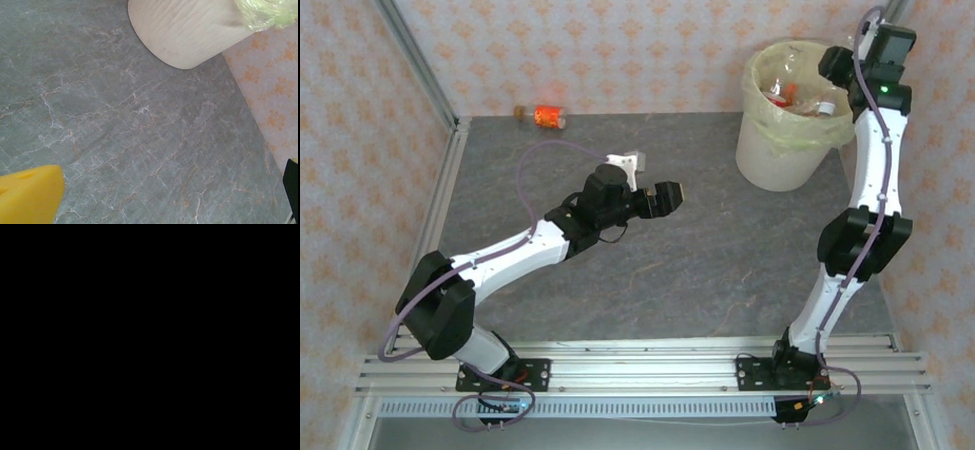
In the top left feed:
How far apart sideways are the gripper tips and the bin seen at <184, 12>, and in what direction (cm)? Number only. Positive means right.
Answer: +2
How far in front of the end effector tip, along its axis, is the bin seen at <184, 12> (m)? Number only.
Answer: 0.31
